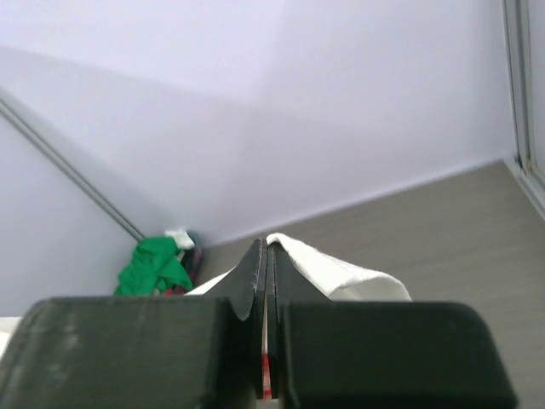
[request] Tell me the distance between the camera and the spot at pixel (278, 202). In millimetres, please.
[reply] The camera is 1029 millimetres from the spot at pixel (278, 202).
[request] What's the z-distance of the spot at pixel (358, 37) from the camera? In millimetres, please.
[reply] 706 millimetres.
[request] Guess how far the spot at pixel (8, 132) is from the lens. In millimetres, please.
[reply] About 919 millimetres.
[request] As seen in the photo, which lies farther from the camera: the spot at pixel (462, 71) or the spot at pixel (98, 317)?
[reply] The more distant is the spot at pixel (462, 71).
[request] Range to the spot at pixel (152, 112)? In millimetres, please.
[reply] About 885 millimetres from the camera.
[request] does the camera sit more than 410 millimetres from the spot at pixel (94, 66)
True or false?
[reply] True
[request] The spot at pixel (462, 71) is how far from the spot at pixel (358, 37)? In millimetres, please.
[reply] 243 millimetres or so.
